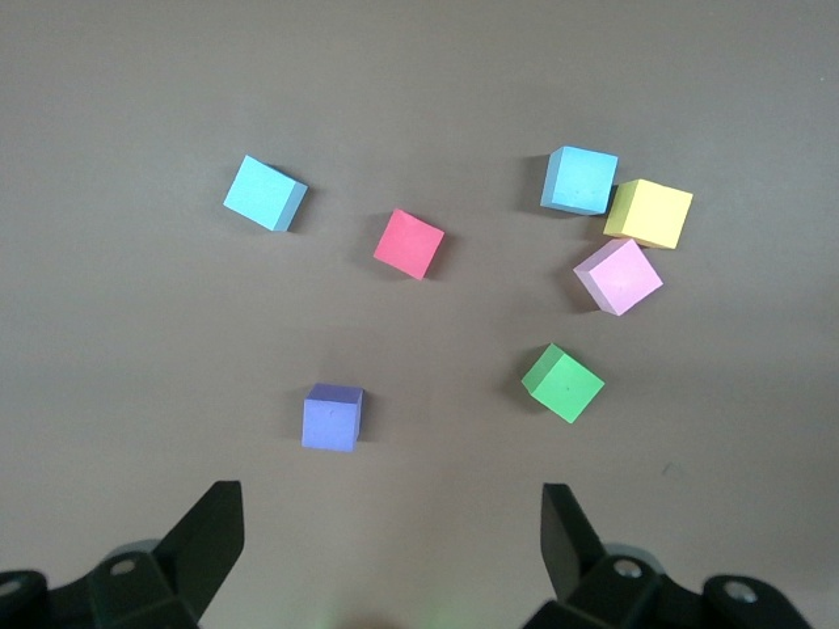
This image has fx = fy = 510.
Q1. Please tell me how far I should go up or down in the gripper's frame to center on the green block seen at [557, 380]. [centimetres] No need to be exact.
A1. 4 cm down

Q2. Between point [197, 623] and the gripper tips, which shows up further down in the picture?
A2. Point [197, 623]

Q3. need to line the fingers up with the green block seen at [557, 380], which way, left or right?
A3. Right

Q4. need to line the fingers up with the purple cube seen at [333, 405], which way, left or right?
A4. Left

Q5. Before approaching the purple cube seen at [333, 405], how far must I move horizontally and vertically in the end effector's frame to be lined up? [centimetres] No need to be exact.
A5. 9 cm left; 7 cm down

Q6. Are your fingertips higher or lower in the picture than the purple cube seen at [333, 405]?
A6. Lower

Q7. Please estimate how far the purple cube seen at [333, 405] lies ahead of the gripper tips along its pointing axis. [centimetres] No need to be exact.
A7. Approximately 41 cm

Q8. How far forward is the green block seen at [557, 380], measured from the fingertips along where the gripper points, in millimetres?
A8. Approximately 408 mm

